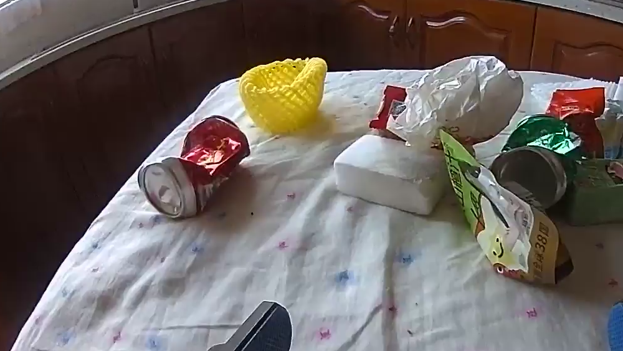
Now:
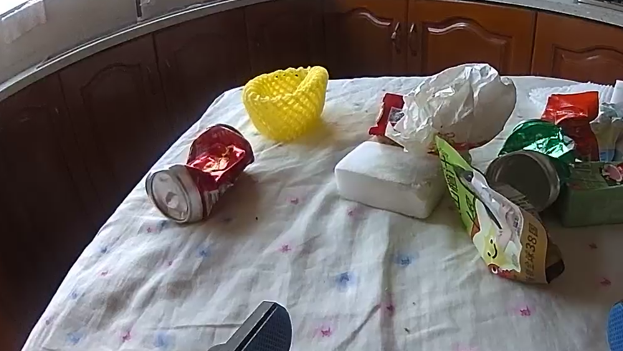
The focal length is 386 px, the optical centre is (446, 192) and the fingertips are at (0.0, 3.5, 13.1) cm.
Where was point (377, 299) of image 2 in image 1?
[379, 300]
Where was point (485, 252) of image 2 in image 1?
[490, 251]
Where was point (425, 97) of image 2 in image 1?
[429, 90]
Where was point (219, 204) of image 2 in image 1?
[213, 198]
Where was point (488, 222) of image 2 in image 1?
[494, 220]
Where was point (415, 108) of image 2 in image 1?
[419, 100]
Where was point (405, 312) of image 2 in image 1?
[408, 314]
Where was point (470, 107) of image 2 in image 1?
[476, 101]
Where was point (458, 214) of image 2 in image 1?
[462, 211]
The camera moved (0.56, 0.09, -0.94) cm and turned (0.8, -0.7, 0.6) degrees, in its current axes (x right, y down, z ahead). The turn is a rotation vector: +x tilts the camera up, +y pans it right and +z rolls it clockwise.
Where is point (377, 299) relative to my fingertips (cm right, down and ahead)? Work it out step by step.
Same point in image 1: (379, 300)
Lens distortion: small
Without the rotation = (379, 300) rotated by (-0.8, 0.7, -0.6) degrees = (385, 306)
Parallax in x = 385 − 377 = 8 px, too small to triangulate
Depth by eye ≈ 21.4 cm
Right of the camera ≈ -4.0 cm
Down from the camera ≈ 6.1 cm
Offset = (right, down, depth) − fingertips = (-4.0, 6.1, 21.4) − (0.0, 3.5, 13.1) = (-4.0, 2.6, 8.3) cm
Between the fingers? no
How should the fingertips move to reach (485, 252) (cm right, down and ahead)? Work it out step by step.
Same point in image 1: (490, 251)
Lens distortion: small
Without the rotation = (490, 251) rotated by (-0.8, 0.7, -0.6) degrees = (496, 256)
Parallax in x = 496 − 485 = 11 px
Pixels from centre = 496 − 446 = 50 px
Depth = (focal length × move right − pixels from centre × move ahead) / parallax = (386 × 0.56 − 50 × (-0.94)) / 11 = (216.16 − (-47)) / 11 = 263.16 / 11 = 23.9 cm
Right of the camera = (x − centre x) × depth / focal length = (485 − 446) × 23.9 / 386 = 2.4 cm
Down from the camera = (y − centre y) × depth / focal length = (252 − 192) × 23.9 / 386 = 3.7 cm
Offset = (right, down, depth) − fingertips = (2.4, 3.7, 23.9) − (0.0, 3.5, 13.1) = (2.4, 0.2, 10.8) cm
Between the fingers? no
